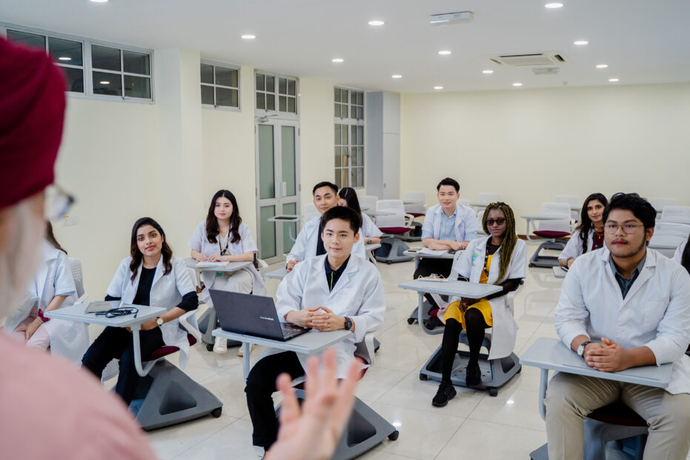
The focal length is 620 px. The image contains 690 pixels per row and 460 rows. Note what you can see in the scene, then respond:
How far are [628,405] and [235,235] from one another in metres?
3.68

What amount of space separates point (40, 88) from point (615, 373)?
2787 mm

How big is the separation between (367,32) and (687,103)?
8062 millimetres

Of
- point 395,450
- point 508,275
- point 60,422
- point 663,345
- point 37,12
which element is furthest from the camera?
point 37,12

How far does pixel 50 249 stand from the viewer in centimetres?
426

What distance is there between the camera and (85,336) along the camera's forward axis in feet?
13.8

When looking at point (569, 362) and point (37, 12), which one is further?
point (37, 12)

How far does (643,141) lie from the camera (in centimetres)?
1209

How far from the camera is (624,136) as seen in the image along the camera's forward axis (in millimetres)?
12216

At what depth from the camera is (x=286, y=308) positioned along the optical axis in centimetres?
377

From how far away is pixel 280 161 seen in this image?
10090mm

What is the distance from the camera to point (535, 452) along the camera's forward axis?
346cm

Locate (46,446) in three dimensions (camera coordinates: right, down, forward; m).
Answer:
(-0.22, 0.16, 0.45)

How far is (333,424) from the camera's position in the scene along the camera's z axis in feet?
2.19

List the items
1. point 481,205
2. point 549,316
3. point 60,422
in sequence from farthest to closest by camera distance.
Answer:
point 481,205 > point 549,316 > point 60,422

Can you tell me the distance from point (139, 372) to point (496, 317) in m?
2.50

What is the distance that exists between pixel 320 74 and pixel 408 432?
7279mm

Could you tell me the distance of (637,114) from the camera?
1209 centimetres

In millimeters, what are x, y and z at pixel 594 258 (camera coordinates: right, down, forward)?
(1322, 149, 3296)

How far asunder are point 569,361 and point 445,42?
517cm

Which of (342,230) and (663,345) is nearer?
(663,345)

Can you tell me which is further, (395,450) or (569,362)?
(395,450)

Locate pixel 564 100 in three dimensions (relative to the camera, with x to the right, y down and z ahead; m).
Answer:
(4.45, -2.63, 12.63)
